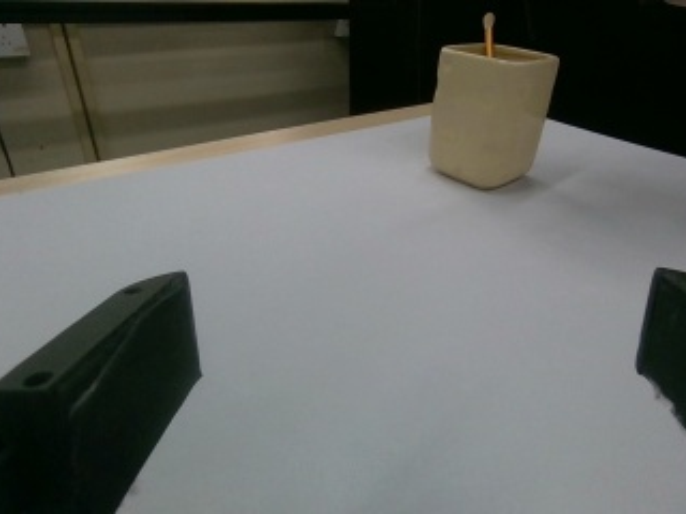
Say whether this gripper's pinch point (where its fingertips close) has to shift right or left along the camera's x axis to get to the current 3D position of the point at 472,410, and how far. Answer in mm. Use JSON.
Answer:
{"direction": "right", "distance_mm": 42}

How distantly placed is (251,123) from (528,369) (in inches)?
64.55

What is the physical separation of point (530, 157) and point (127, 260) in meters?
0.344

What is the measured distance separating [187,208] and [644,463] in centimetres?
32.7

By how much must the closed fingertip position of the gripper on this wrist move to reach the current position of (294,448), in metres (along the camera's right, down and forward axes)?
(-0.036, 0.070, 0.076)

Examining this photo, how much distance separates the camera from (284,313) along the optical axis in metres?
0.261

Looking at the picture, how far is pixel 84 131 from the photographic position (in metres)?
1.386

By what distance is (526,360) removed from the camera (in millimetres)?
233

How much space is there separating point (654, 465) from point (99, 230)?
0.349m

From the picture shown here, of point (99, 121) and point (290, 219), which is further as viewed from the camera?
point (99, 121)

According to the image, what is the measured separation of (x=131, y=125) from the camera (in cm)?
146.6

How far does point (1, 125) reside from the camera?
125.2cm

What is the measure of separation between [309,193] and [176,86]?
129.6 centimetres

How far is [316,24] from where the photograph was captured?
5.573 ft

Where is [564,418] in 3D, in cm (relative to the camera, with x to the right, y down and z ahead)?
(10.0, 7.3, 20.3)

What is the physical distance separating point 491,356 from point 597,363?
0.055 meters

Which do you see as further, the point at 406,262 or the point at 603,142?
the point at 603,142

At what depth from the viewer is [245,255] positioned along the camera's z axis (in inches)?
12.22

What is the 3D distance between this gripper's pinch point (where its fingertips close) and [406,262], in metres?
0.199

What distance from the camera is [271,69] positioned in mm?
1670

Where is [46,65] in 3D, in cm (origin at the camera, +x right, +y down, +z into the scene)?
(-77.3, -50.2, 125.8)

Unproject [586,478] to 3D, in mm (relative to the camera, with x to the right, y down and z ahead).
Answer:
(97, 89, 179)

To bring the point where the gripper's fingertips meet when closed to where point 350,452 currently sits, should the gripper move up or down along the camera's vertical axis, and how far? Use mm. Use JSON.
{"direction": "down", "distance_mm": 71}

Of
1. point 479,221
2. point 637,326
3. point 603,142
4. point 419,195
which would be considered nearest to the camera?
point 637,326

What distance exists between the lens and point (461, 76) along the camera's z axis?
378 mm

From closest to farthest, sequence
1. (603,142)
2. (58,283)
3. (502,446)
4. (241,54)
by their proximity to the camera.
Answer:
(502,446) < (58,283) < (603,142) < (241,54)

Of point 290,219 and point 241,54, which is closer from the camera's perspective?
point 290,219
